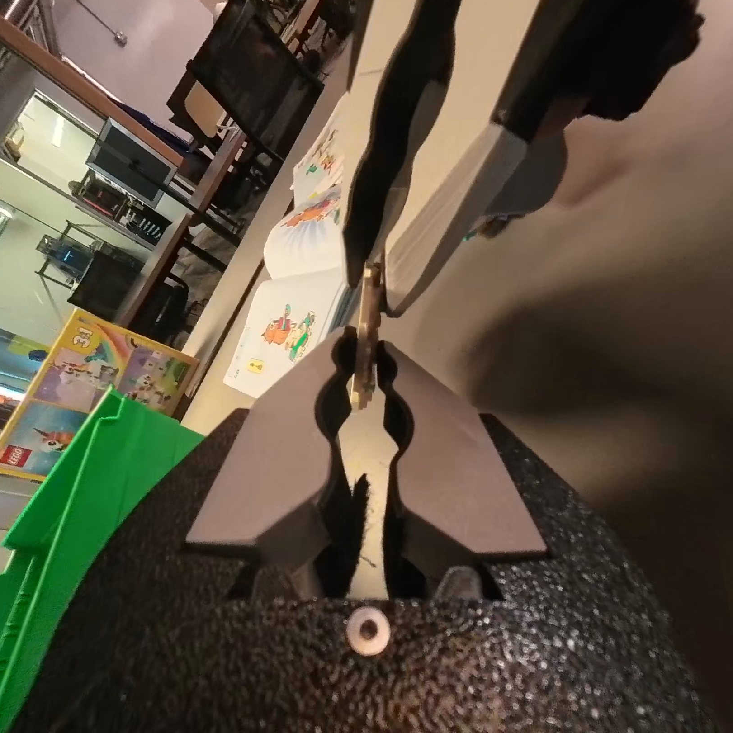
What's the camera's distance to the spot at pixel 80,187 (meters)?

Roughly 5.068 m from the viewpoint.

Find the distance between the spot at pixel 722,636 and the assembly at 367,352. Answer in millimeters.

Approximately 118 mm.

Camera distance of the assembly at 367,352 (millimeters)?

Maybe 127 mm.

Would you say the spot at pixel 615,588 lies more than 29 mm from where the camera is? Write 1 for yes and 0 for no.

1

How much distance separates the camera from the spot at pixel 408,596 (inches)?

Close to 5.7 in.

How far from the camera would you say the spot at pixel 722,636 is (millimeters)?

I'd estimate 86 mm.

